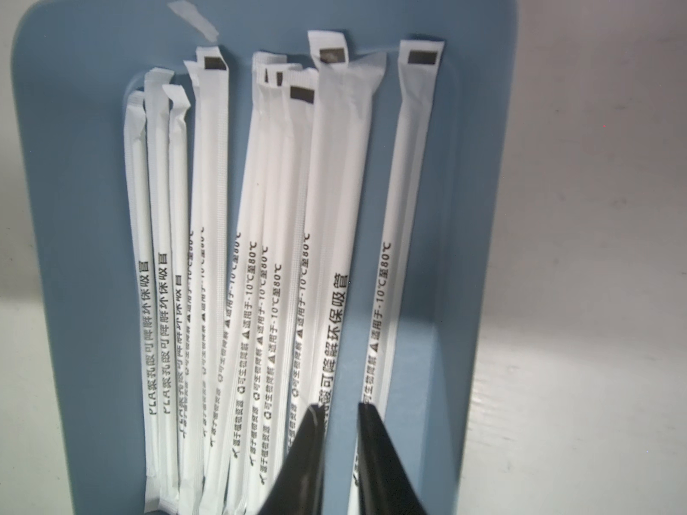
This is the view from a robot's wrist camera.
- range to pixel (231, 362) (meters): 0.147
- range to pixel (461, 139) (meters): 0.109
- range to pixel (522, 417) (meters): 0.124
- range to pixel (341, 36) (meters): 0.107
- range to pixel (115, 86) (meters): 0.136
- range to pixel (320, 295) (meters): 0.131
